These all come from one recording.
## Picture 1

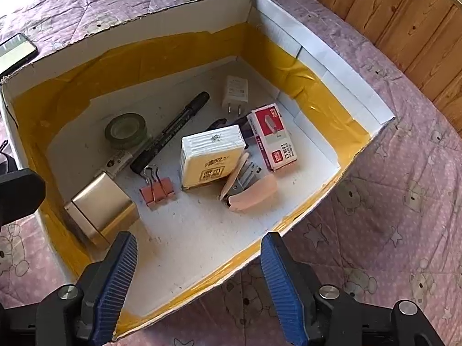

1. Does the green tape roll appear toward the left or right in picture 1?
left
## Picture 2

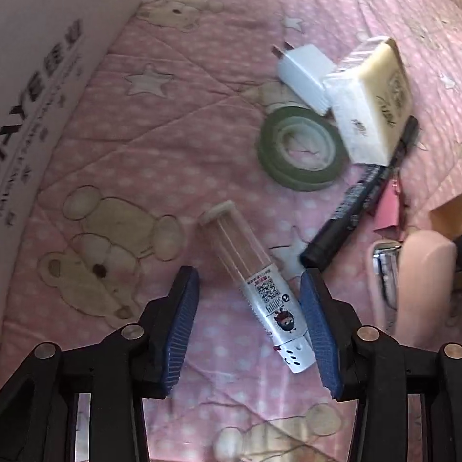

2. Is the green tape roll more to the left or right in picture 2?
right
